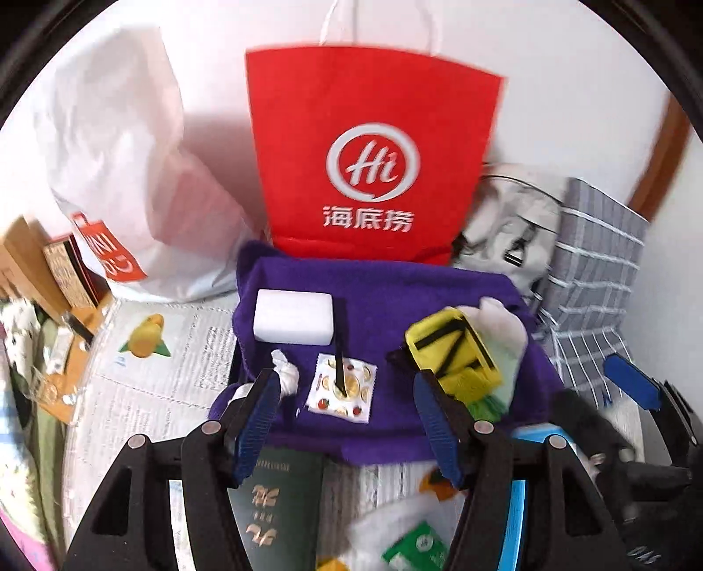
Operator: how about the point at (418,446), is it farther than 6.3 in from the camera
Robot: Yes.
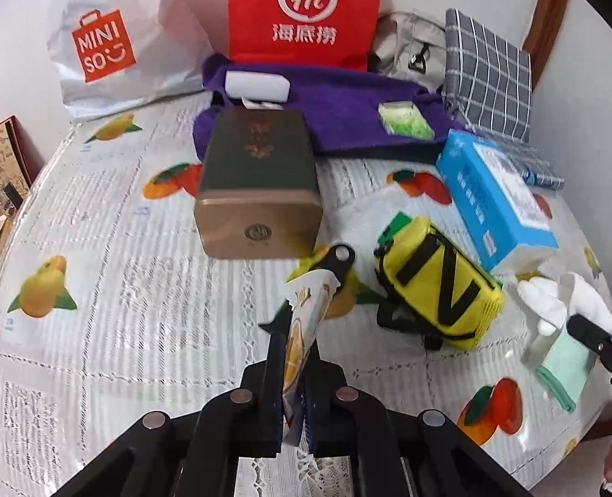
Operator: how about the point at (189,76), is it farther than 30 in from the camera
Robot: No.
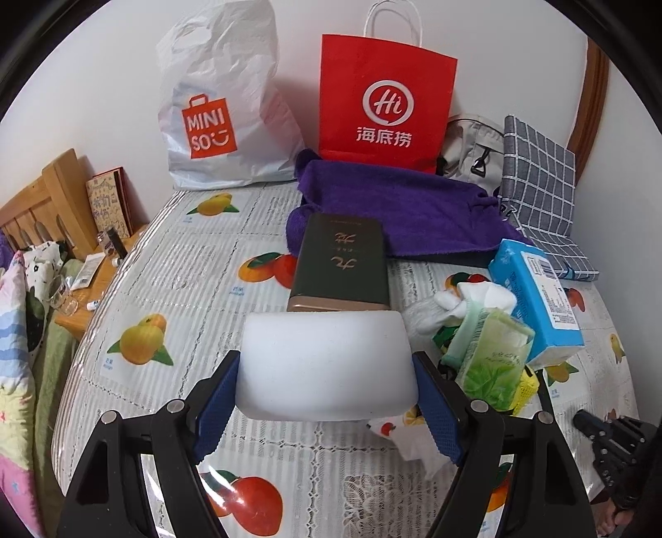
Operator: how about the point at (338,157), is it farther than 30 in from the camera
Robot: No.
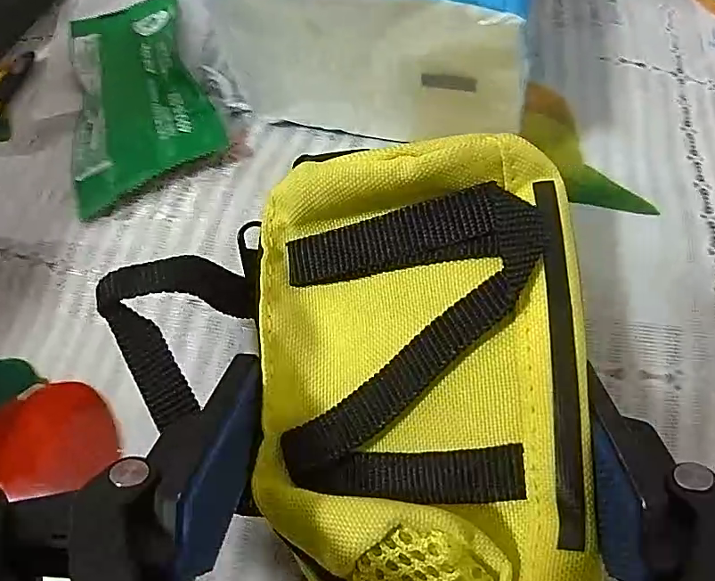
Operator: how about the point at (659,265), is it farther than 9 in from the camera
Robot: No.
